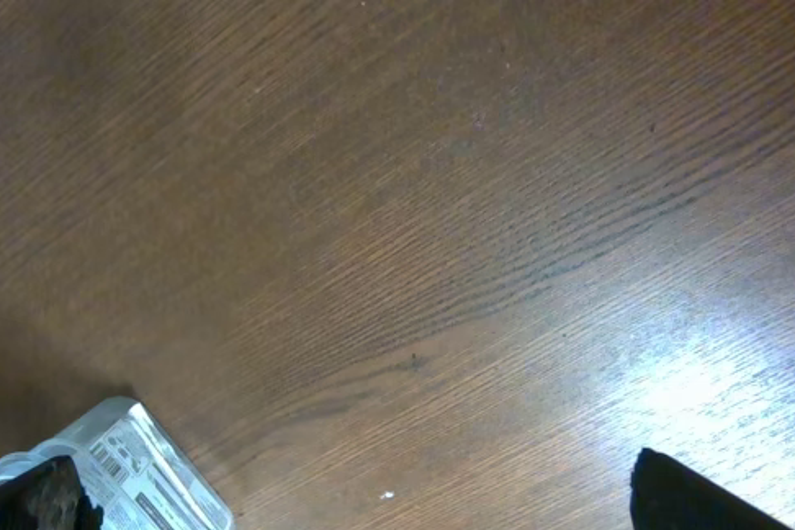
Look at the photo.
how far left or right do the fingers have to go to be in line with the printed label at (146, 481)
(Unit: inches) Answer in JSON. Count right as positive. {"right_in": -3.9}
How far is the printed label at (146, 481) from where the picture was taken in inches? Answer in JSON. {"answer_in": 10.6}
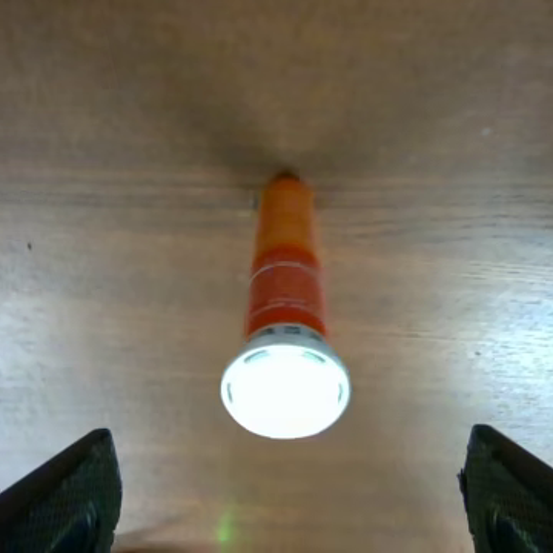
how far left or right do the fingers have to go to be in line with the stick at (284, 332)
(Unit: inches) Answer in JSON. Use signs: + is right. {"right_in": -0.1}
How far is the stick at (284, 332) from where the picture was taken in inches? Answer in JSON. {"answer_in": 5.4}
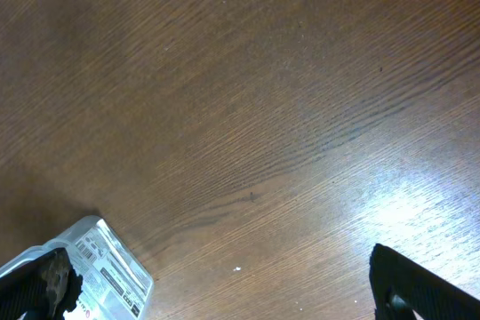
how far left or right do the fingers have to go to be in line with the printed label at (110, 268)
(Unit: inches) Answer in JSON. Count right as positive. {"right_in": -3.7}
How far is the printed label at (110, 268) from where the picture was taken in inches? Answer in JSON. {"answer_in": 10.6}
